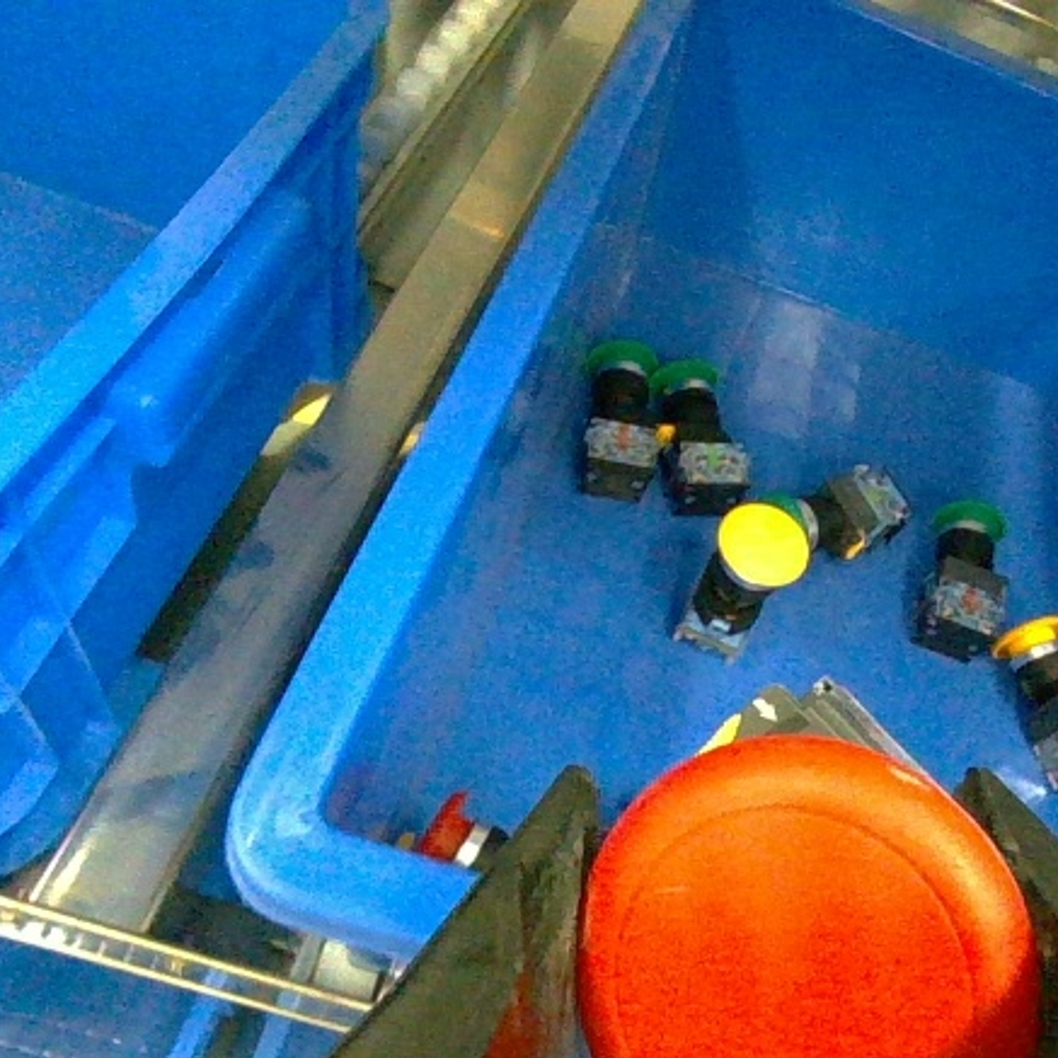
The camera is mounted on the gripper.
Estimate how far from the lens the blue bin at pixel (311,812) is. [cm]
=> 18.7 centimetres
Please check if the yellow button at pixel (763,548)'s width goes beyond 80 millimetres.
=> no
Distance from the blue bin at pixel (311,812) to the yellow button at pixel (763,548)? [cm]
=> 25.1 centimetres
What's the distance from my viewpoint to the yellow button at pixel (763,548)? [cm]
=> 40.5 centimetres
